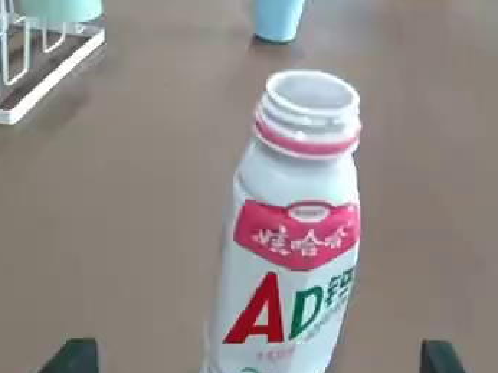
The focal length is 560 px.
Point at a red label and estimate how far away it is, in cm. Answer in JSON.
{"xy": [301, 235], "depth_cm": 21.3}
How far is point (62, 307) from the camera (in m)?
0.351
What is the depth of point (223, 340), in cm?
25.5
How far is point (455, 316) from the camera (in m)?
0.395
